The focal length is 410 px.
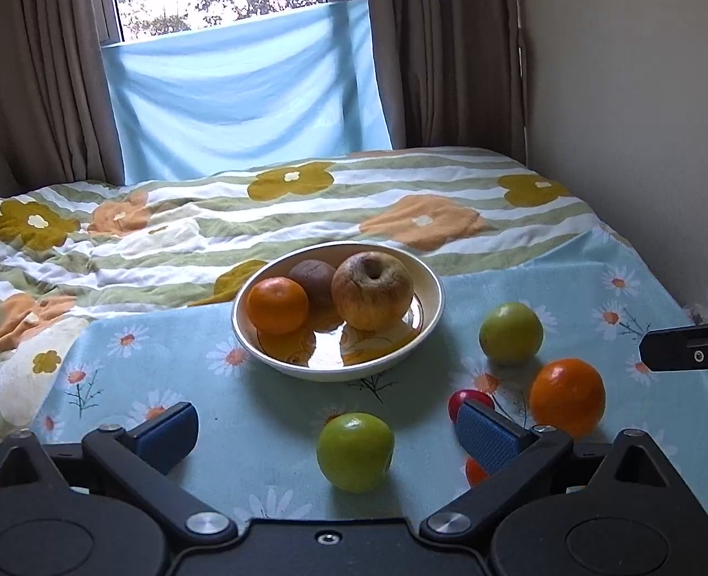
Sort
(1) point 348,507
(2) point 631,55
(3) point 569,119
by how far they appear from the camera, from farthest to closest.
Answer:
(3) point 569,119 > (2) point 631,55 > (1) point 348,507

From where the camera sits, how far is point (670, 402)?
0.902ft

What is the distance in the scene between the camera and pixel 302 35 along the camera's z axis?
1.39 m

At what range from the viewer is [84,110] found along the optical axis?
4.137ft

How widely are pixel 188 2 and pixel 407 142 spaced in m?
1.08

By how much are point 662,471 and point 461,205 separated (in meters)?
0.98

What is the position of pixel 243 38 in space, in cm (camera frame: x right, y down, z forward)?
(-41.7, -99.0, 135.6)

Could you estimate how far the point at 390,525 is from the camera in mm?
61

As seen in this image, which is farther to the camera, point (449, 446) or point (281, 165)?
point (281, 165)

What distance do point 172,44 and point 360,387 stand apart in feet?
5.29

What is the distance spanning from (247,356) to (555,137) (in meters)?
1.33

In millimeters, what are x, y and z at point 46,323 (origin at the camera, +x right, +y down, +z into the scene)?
(-715, 72, 759)

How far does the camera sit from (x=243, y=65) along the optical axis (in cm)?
141.8

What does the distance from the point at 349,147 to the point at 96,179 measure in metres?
1.09

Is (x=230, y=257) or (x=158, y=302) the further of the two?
(x=230, y=257)

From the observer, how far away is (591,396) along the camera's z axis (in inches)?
9.78

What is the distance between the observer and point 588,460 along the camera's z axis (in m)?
0.09

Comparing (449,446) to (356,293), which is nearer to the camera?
(449,446)

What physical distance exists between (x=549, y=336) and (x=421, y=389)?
0.472 feet

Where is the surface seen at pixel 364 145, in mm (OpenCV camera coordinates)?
(52, -607, 1674)

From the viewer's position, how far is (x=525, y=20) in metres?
1.18

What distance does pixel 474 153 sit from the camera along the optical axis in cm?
137.7

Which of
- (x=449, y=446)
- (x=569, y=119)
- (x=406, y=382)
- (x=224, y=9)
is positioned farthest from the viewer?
(x=224, y=9)
